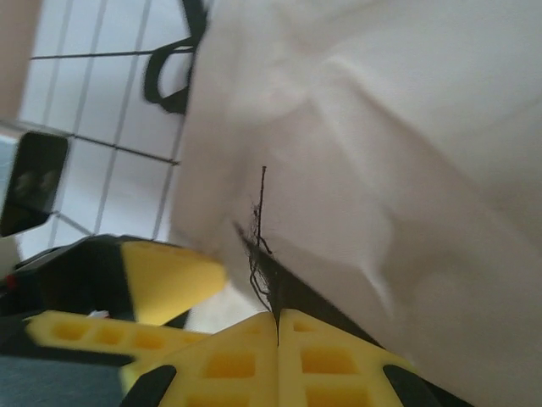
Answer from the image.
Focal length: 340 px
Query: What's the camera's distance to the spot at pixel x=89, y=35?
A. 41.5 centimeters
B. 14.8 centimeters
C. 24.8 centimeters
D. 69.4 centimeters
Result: A
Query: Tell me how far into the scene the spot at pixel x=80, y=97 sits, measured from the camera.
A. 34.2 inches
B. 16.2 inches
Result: B
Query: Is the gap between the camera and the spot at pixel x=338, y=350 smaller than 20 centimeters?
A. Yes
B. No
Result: A
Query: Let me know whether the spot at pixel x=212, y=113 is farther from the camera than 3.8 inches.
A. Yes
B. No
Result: A
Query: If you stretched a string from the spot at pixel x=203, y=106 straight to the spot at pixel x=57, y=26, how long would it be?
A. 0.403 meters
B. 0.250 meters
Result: A
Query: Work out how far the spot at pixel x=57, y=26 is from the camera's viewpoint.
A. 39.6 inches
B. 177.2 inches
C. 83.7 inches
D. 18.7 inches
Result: D
